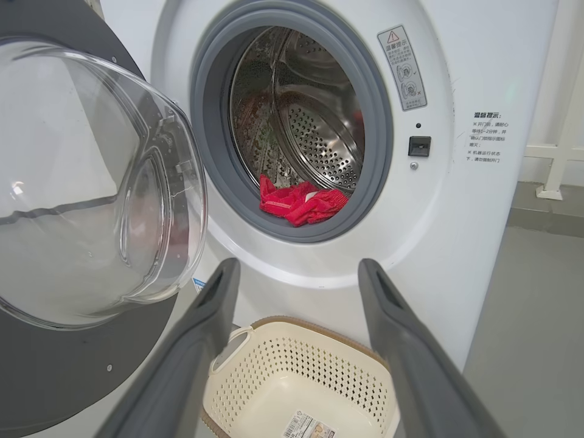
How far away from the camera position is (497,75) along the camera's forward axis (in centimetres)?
26.7

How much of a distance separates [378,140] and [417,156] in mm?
49

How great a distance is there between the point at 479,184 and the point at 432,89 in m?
0.108

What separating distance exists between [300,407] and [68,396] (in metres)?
0.410

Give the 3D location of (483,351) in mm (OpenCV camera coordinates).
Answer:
(413, 287, 617)

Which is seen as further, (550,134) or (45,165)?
(550,134)

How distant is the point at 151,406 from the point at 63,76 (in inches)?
13.02

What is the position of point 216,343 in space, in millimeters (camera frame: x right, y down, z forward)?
(-21, 35, 81)

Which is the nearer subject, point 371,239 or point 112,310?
point 112,310

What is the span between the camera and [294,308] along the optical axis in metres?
0.564

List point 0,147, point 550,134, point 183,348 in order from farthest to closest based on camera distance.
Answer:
point 550,134
point 0,147
point 183,348

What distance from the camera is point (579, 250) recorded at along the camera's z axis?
0.888m

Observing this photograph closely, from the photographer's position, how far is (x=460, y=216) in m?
0.332

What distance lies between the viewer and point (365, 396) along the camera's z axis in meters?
0.513

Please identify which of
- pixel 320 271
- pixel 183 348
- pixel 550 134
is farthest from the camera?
pixel 550 134

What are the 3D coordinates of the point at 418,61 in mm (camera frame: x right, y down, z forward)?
(128, -158, 312)

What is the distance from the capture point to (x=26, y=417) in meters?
0.240

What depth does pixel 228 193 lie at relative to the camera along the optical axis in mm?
556

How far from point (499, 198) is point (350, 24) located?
240mm

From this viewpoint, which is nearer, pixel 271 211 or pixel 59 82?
pixel 59 82

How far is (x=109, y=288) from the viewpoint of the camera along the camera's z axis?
300mm

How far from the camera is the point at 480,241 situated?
0.331 meters

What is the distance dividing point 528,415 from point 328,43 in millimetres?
679
